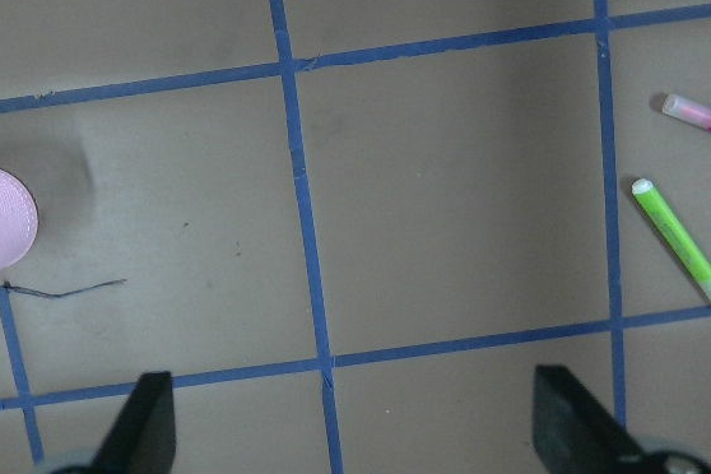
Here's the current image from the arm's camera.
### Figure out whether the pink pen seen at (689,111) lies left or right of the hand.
right

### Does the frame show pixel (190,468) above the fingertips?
no

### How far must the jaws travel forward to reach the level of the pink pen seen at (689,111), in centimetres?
29.7 centimetres

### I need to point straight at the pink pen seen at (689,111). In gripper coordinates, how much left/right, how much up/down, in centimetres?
right 27.8 centimetres, up 6.8 centimetres

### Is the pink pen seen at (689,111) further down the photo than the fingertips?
no

